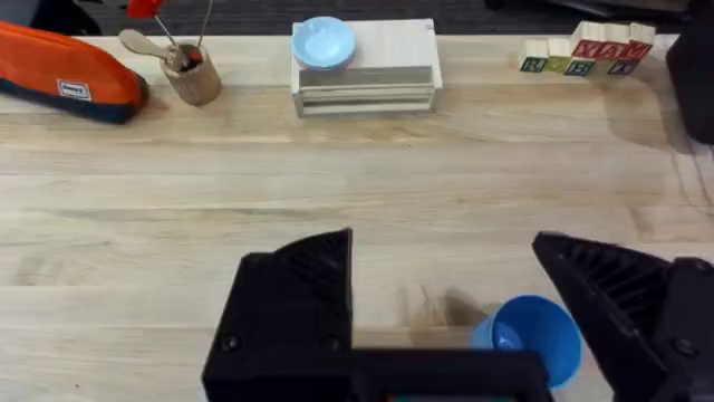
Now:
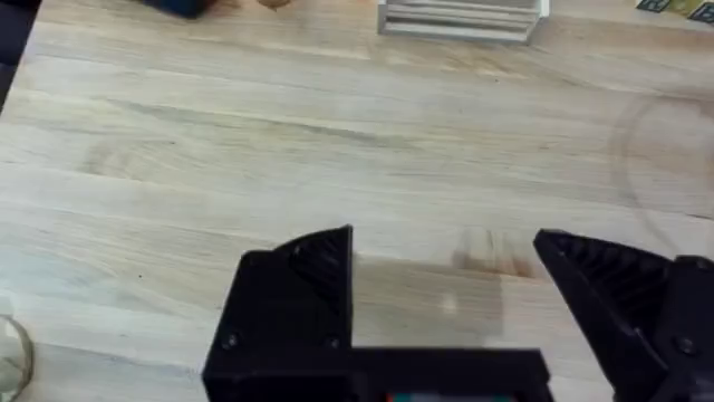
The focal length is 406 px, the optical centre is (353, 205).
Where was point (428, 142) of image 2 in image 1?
[356, 209]
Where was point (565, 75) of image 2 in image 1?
[469, 134]
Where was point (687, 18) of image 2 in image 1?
[564, 74]
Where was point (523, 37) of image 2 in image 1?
[427, 106]
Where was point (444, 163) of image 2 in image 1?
[373, 227]
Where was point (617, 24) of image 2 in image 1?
[506, 85]
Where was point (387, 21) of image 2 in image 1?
[305, 106]
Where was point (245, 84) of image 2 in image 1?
[177, 177]
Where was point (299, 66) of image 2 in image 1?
[228, 155]
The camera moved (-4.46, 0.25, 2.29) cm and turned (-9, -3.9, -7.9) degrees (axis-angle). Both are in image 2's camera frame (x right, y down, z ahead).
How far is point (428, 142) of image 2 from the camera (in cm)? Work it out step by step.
Same point in image 1: (356, 209)
Lens distortion: small
With the camera's turn undone = (356, 209) rotated by (9, 3.9, 7.9) degrees = (388, 147)
Shift in x = 388 − 428 = -40 px
Pixels from centre = 388 − 353 = 35 px
Depth = (focal length × move right − pixels from centre × move ahead) / shift = (406 × (-4.46) − 35 × 2.29) / (-40) = (-1810.76 − 80.15) / (-40) = -1890.91 / (-40) = 47.3 cm
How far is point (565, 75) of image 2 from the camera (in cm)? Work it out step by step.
Same point in image 1: (469, 134)
Lens distortion: small
With the camera's turn undone = (469, 134) rotated by (9, 3.9, 7.9) degrees = (519, 84)
Shift in x = 519 − 565 = -46 px
Pixels from centre = 519 − 353 = 166 px
Depth = (focal length × move right − pixels from centre × move ahead) / shift = (406 × (-4.46) − 166 × 2.29) / (-46) = (-1810.76 − 380.14) / (-46) = -2190.9 / (-46) = 47.6 cm
